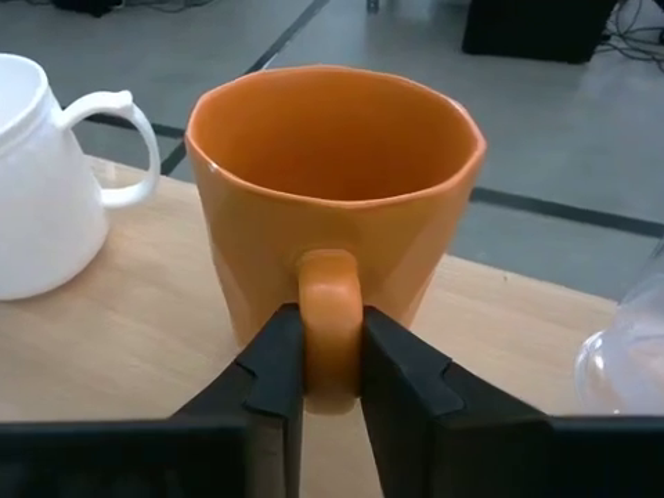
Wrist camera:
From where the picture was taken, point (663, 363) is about 160 millimetres away.
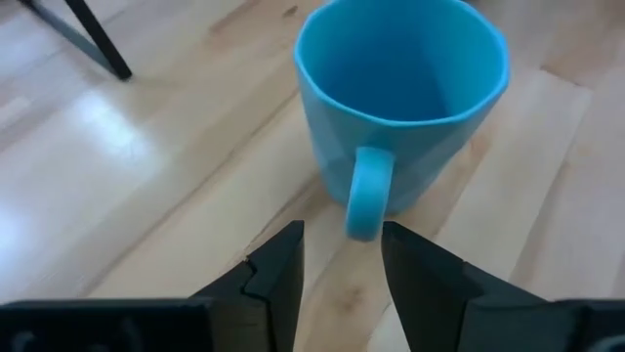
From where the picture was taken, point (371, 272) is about 203 millimetres away.
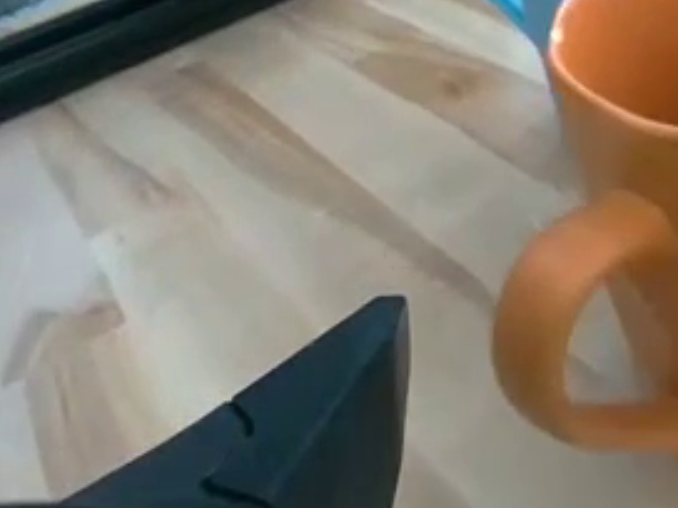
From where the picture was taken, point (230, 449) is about 67 millimetres away.
